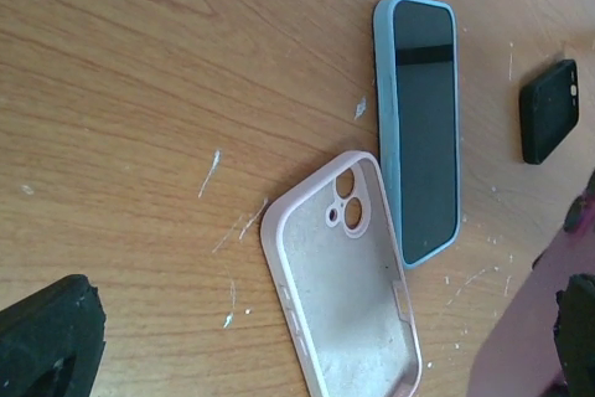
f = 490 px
**Which side of the phone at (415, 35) is its far side from the gripper, right or left, as the camera sees it?**
right

**From the camera's perspective, should a hand pushing the phone sideways away from the gripper start on its left or right side?**
left

